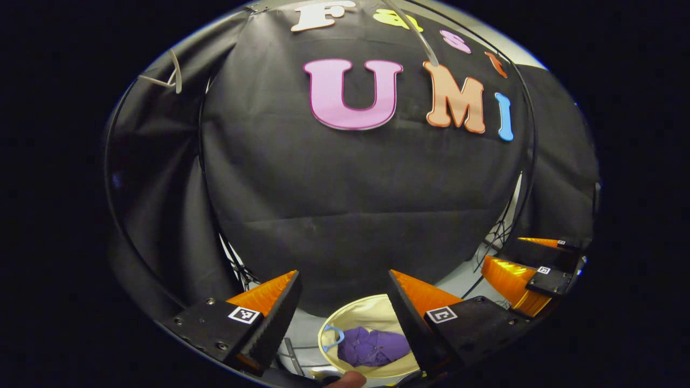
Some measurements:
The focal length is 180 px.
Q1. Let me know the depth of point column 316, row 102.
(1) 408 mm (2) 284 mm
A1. 1

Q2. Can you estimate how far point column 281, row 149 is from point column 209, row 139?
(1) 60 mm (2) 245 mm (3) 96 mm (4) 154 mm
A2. 2

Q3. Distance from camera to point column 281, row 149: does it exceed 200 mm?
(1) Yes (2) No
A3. 1

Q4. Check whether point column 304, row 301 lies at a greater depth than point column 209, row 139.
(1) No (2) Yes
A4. 2

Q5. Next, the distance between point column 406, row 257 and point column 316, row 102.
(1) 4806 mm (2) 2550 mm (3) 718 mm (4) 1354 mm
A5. 3

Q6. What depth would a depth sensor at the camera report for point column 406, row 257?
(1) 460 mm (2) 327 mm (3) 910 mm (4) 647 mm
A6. 4

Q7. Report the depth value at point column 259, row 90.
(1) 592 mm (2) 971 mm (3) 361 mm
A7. 3

